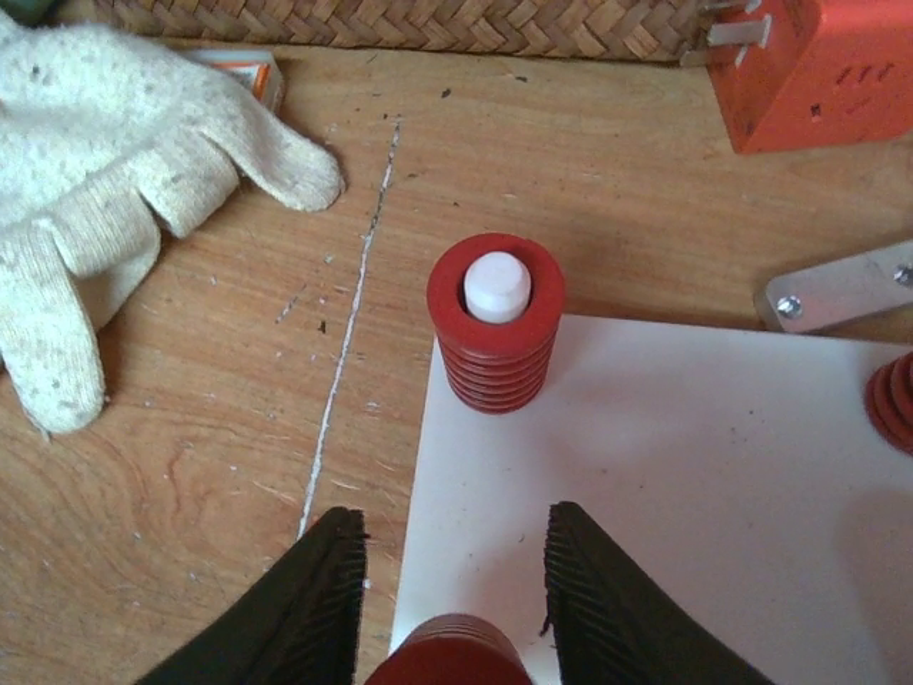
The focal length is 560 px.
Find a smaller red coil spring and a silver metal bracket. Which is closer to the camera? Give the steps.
Smaller red coil spring: at (497, 348), depth ≈ 11.5 cm
Silver metal bracket: at (842, 287), depth ≈ 17.6 cm
Comparison: 11.5 < 17.6
Answer: smaller red coil spring
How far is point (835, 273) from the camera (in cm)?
17.8
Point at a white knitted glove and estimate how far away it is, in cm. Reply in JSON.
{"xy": [100, 186], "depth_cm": 17.9}
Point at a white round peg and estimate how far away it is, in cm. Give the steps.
Location: (497, 287)
Edges: (497, 251), (497, 323)
Span in the image = 323 - 251 = 72 px
Physical span ≈ 1.5 cm
Depth = focal length × physical span / span in the image = 560 × 1.5 / 72 = 11.7 cm
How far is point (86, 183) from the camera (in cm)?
18.0
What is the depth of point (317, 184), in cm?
20.5
